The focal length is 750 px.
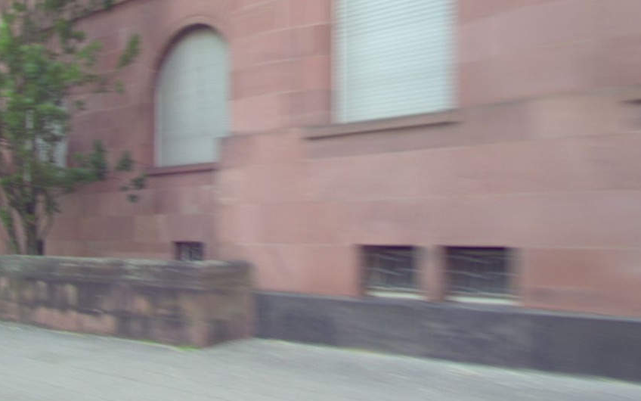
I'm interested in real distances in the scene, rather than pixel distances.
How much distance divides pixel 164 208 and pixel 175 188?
1.56 ft

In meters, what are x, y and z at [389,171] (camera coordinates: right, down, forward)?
(0.71, -0.29, 8.07)

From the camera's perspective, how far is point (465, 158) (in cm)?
755

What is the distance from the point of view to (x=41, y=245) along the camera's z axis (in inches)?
525

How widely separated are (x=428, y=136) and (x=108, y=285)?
4.55m

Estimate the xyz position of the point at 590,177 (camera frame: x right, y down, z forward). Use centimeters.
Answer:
(232, -19, 686)

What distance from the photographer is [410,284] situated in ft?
27.3

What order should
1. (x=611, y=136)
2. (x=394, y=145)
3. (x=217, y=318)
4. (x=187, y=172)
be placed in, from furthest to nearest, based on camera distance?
(x=187, y=172)
(x=217, y=318)
(x=394, y=145)
(x=611, y=136)

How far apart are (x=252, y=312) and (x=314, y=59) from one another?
2999 millimetres

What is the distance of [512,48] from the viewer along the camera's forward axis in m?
7.34

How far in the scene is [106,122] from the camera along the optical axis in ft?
47.8

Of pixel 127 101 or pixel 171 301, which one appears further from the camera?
pixel 127 101

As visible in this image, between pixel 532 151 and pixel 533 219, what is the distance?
0.59 m

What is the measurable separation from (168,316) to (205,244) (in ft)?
13.7

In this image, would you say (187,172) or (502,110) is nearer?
(502,110)

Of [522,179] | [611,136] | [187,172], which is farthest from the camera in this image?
[187,172]

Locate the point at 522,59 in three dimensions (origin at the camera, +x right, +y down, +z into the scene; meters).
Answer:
(1.85, -1.27, 7.28)

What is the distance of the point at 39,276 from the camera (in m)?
10.6

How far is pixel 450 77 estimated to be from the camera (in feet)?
26.7

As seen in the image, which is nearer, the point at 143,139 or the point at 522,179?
the point at 522,179

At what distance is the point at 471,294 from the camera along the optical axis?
7787mm

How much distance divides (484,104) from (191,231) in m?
6.73

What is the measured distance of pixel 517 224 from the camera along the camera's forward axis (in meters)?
7.22
